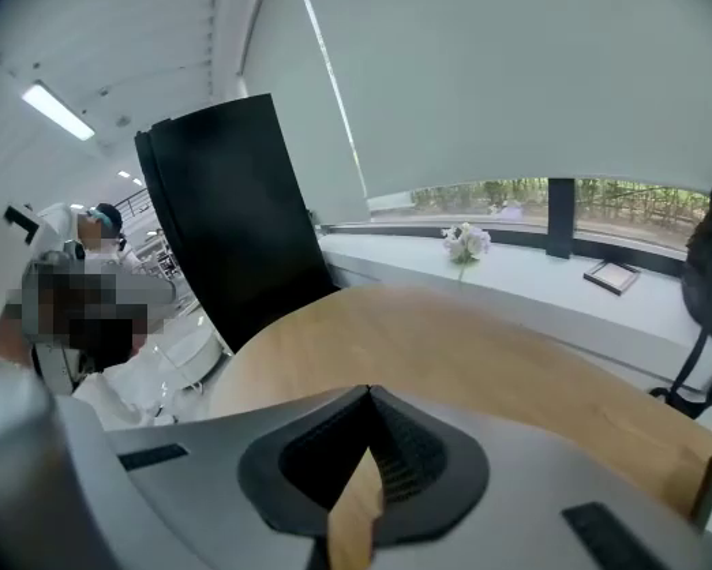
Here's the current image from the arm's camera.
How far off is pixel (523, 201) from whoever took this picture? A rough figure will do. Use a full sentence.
The camera is separated from pixel (523, 201) by 591 mm.
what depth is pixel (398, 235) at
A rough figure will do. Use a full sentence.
In this image, the depth of pixel (398, 235) is roughly 1098 mm.
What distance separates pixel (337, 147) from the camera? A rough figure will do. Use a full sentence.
The camera sees pixel (337, 147) at a depth of 1007 mm.
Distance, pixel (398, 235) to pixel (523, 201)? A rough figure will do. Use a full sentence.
Taking depth into account, pixel (398, 235) and pixel (523, 201) are 628 mm apart.
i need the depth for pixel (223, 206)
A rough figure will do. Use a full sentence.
From the lens, pixel (223, 206) is about 480 mm away.
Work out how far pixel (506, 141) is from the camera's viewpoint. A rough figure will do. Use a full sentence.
The estimated depth of pixel (506, 141) from the camera is 409 mm.
